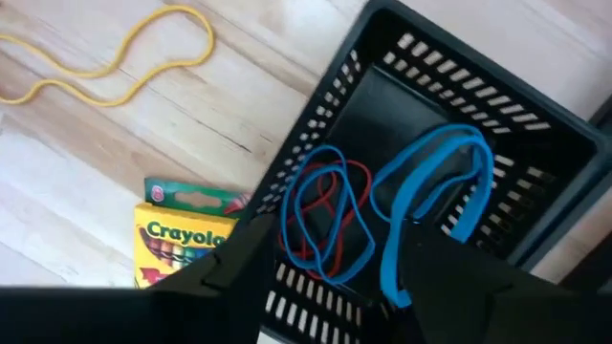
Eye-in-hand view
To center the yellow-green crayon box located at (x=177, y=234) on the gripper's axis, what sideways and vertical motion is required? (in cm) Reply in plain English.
9.2 centimetres to the left and 4.8 centimetres down, roughly.
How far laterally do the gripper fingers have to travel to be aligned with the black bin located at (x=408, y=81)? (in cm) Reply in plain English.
Looks like 4.5 centimetres to the right.
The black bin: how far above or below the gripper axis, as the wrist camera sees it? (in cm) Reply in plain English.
Offset is 4.4 centimetres up.
